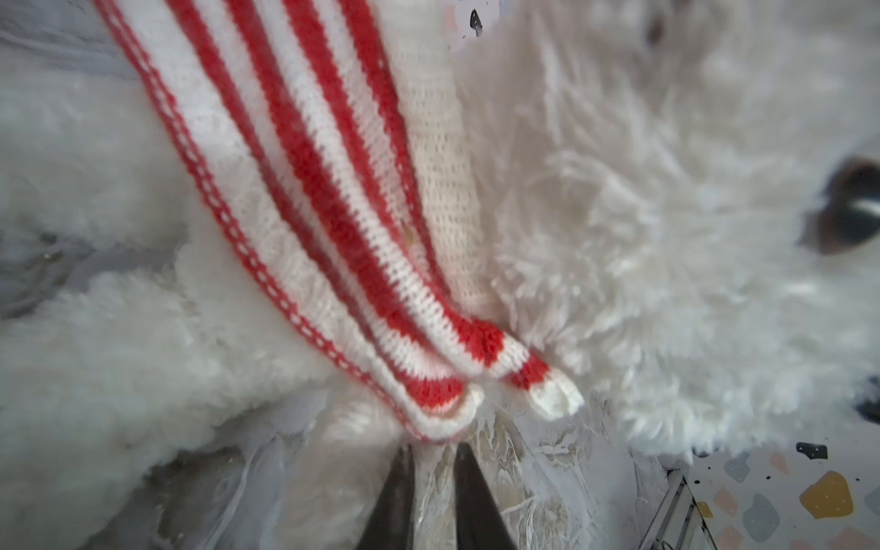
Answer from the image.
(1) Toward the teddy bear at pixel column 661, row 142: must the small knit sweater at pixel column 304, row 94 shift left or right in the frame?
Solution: Right
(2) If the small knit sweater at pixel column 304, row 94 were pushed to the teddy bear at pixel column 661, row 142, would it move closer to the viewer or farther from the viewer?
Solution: Closer
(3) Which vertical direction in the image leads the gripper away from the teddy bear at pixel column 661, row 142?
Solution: Down
